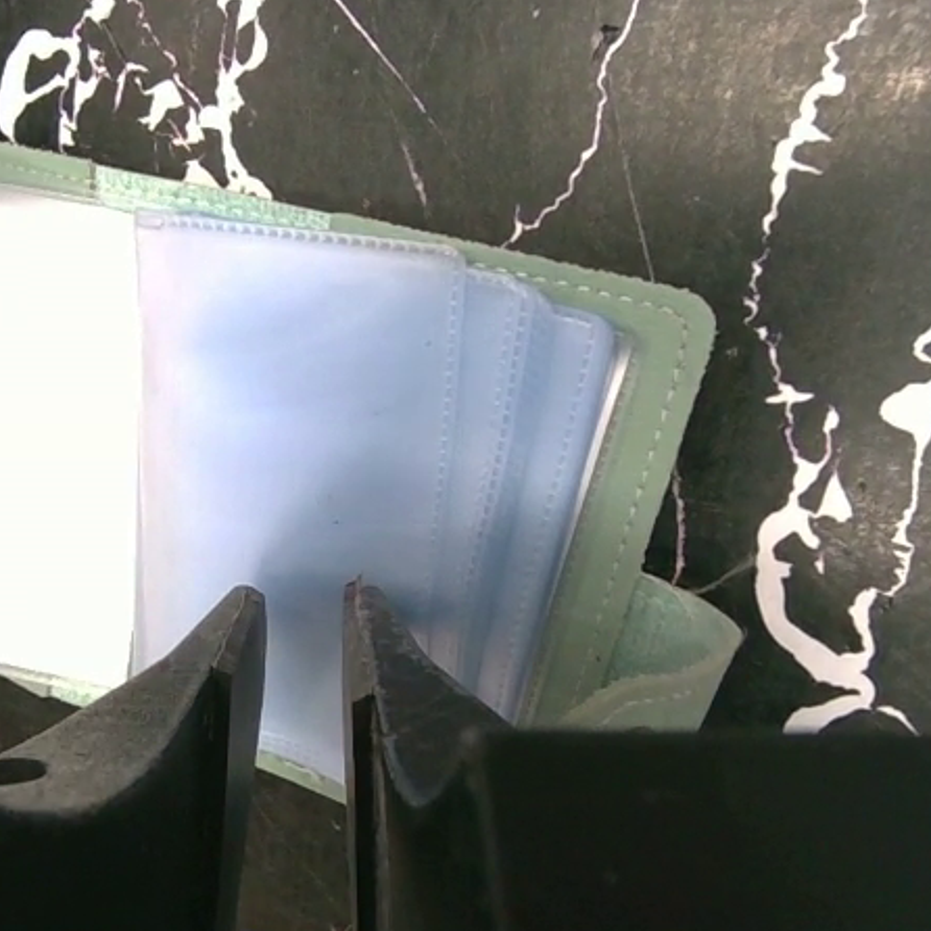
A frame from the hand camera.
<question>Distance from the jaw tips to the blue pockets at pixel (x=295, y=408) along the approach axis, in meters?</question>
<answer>About 0.019 m.</answer>
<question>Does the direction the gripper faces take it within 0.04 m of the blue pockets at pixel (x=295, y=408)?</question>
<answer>Yep.</answer>
